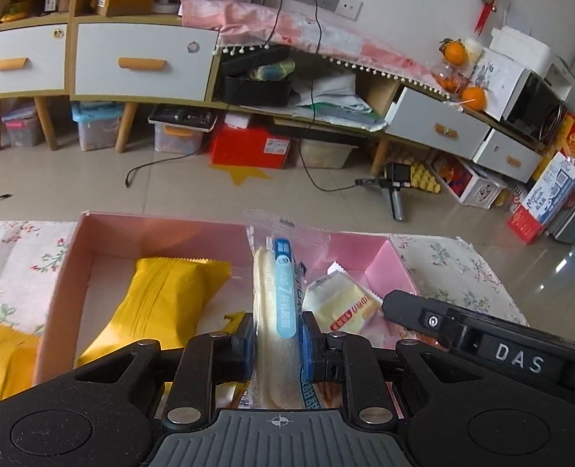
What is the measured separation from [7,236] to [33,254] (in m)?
0.038

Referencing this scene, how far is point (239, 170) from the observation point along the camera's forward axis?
3.115 feet

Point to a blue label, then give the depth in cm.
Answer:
[279, 311], 13.1 cm

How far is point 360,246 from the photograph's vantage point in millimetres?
278

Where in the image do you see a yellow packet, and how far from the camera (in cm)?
(163, 302), 16.0 cm

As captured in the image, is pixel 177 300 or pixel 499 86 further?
pixel 499 86

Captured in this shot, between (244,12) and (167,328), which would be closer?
(167,328)

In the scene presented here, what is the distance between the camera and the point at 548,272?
1189mm

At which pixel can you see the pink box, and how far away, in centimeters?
[62,289], 15.3 centimeters

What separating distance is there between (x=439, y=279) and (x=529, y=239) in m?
1.334

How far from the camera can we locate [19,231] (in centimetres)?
21.2

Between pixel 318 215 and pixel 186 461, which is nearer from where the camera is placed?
pixel 186 461

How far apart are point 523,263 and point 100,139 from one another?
1664 mm

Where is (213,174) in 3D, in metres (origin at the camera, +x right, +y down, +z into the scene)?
(-0.207, -0.166, 0.900)

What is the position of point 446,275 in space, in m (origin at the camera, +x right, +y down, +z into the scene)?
(0.182, 0.048, 0.341)

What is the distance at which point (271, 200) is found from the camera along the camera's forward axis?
0.890 metres

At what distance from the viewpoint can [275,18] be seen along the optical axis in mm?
721

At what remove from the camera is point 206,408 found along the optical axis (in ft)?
0.201

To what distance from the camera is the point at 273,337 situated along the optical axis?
0.124 m
